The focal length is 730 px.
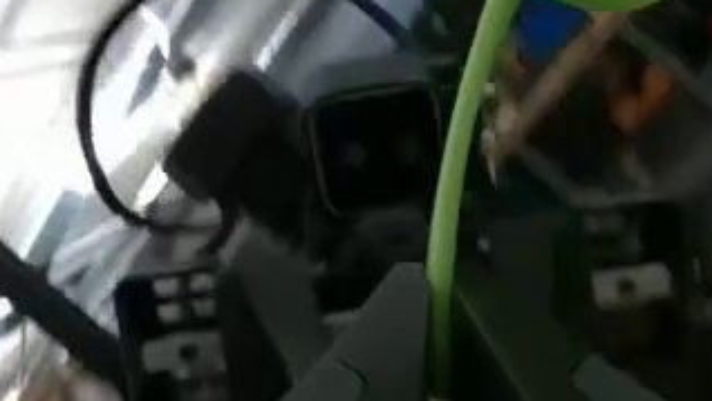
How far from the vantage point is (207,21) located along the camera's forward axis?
4.440 meters

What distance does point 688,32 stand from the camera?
3.874 metres

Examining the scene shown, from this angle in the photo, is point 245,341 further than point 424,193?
No

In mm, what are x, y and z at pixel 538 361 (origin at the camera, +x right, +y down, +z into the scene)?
(18, 16, 73)

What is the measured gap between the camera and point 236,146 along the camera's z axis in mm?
295

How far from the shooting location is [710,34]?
385.3 centimetres

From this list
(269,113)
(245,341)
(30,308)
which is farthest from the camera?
(30,308)

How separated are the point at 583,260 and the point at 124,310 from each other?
14.1 centimetres

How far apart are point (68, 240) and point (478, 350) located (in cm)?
489.5

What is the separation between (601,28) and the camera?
8.185ft

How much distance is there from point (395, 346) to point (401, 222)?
0.553 feet

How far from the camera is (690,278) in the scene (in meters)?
0.232

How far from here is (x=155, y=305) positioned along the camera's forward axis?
231 mm

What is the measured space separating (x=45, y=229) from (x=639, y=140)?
350.0cm

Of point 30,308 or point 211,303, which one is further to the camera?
point 30,308

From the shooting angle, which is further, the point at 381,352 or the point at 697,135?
the point at 697,135

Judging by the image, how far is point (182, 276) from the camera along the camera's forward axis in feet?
0.763

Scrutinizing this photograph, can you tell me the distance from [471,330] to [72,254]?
4.876m

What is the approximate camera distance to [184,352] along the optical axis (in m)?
0.234

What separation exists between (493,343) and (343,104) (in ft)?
0.548

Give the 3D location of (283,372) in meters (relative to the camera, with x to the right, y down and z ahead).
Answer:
(-0.022, 0.051, 0.218)

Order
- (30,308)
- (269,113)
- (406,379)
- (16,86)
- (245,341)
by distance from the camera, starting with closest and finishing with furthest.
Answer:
(406,379) < (245,341) < (269,113) < (30,308) < (16,86)

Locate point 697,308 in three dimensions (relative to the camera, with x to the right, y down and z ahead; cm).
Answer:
(10.9, 3.4, 23.4)
